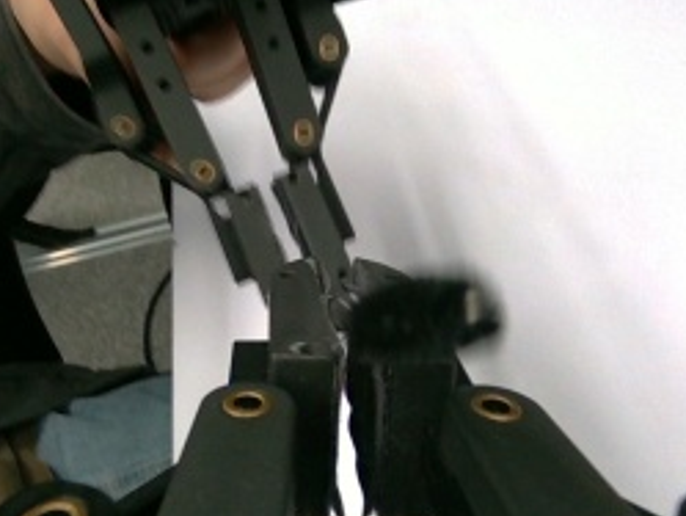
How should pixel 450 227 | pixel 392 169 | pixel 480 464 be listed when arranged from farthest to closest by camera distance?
pixel 392 169 → pixel 450 227 → pixel 480 464

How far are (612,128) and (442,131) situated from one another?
86 mm

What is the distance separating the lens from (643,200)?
295 millimetres

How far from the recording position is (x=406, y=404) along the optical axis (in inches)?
2.93

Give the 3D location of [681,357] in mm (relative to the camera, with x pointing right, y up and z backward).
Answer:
(128, -38, -244)

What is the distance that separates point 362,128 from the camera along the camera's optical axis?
364mm

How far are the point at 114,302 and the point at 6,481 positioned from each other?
0.796 metres

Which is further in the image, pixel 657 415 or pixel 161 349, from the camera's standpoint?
pixel 161 349

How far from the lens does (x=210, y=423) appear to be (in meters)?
0.063

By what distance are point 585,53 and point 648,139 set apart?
0.263 feet

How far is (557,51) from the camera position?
377 millimetres

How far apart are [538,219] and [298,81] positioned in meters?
0.177

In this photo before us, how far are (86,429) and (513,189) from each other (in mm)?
289

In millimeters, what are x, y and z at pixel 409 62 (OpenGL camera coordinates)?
(42, 127, -397)

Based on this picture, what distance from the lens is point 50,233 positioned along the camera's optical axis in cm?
115.3

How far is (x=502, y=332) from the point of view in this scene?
263 mm

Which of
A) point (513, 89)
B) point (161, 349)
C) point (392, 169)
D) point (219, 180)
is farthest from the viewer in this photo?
point (161, 349)

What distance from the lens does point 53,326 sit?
105.9cm

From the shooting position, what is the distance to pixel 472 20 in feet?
1.355

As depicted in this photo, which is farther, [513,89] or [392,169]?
[513,89]

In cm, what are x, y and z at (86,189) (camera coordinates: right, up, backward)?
(-56.8, 15.3, -127.3)

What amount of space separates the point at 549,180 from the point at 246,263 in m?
0.203

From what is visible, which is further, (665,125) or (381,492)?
(665,125)
